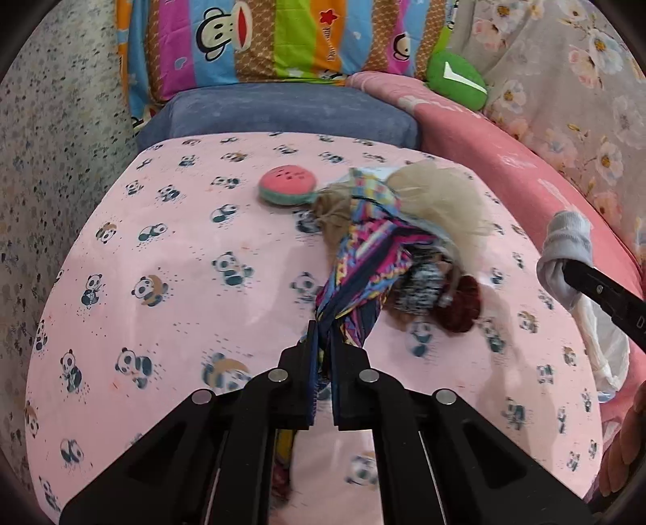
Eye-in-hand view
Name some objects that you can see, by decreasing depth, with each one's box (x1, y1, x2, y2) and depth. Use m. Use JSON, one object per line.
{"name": "green round pillow", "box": [426, 51, 488, 111], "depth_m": 0.851}
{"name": "blue cushion", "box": [137, 83, 419, 151], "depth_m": 0.534}
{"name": "pink sofa cover", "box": [346, 72, 646, 422], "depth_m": 0.411}
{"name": "watermelon plush toy", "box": [259, 165, 317, 206], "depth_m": 0.230}
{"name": "beige tulle fabric", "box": [313, 161, 491, 273], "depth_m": 0.206}
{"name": "brown scrunchie", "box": [432, 275, 481, 333], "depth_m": 0.178}

